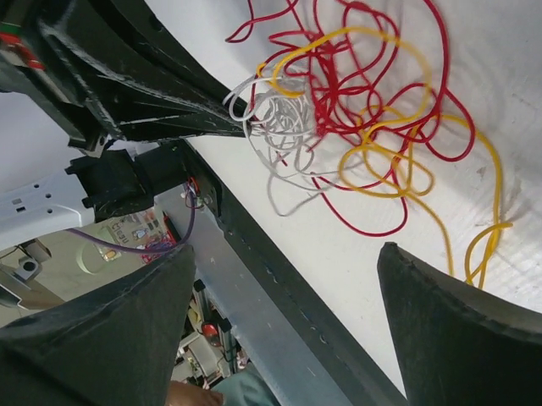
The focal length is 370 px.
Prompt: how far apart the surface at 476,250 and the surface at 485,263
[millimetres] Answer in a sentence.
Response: A string stretched from the surface at 476,250 to the surface at 485,263 would measure 8 mm.

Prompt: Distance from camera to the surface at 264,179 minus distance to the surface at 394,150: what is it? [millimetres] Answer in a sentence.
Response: With the surface at 394,150 set to zero depth, the surface at 264,179 sits at 154 mm.

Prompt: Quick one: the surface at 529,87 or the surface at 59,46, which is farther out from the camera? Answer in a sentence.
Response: Comparing how far the surface at 59,46 and the surface at 529,87 are from the camera, the farther is the surface at 59,46.

